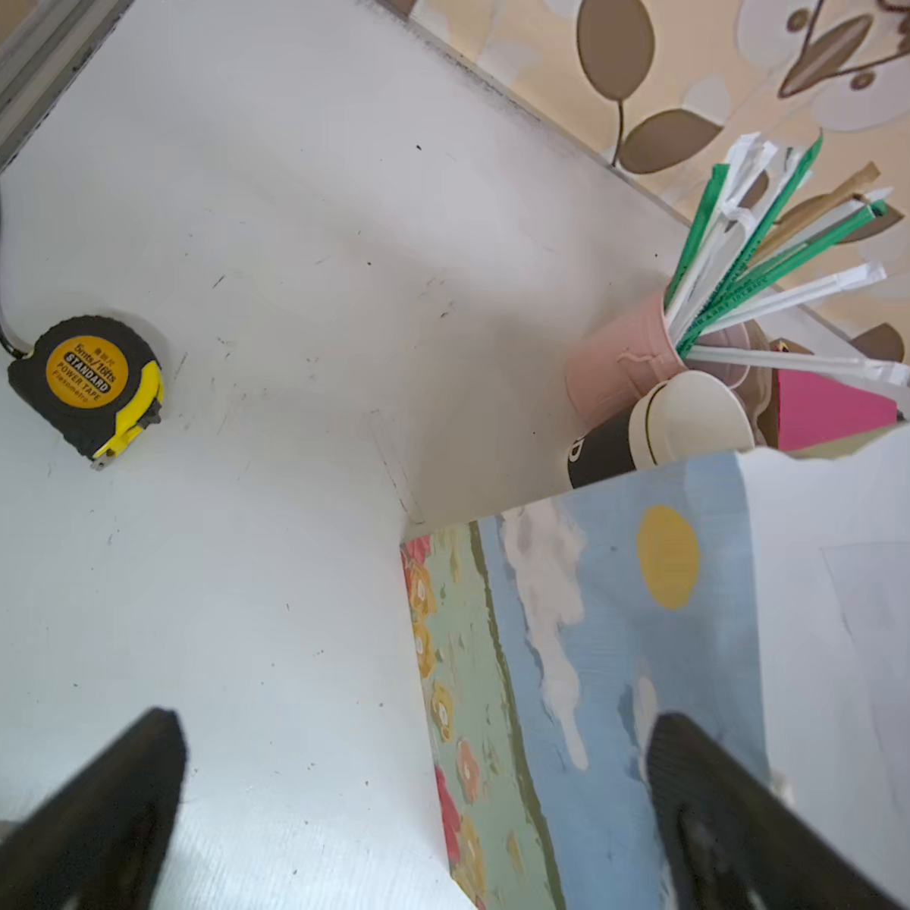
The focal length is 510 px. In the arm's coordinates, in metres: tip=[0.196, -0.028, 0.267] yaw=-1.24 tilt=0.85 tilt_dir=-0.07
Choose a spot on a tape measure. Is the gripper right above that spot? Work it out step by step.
Tape measure: at (89, 385)
Spot straight below the gripper: (249, 664)
Offset right in the picture ≈ -0.106 m
Offset up in the picture ≈ 0.147 m
Picture right, in the arm's axes = (cos(yaw), sin(yaw)) = (cos(-1.24), sin(-1.24)) = (0.325, -0.946)
Picture up, in the arm's axes = (-sin(yaw), cos(yaw)) = (0.946, 0.325)
Move = offset right · picture right + offset up · picture up = -0.106 · (0.325, -0.946) + 0.147 · (0.946, 0.325) = (0.105, 0.148) m
Goal = tip + move = (0.196, -0.028) + (0.105, 0.148) = (0.301, 0.120) m
Distance to move = √(0.105² + 0.148²) = 0.181 m
Lined up (within 0.02 m)? 0.181 ≥ 0.02, so no
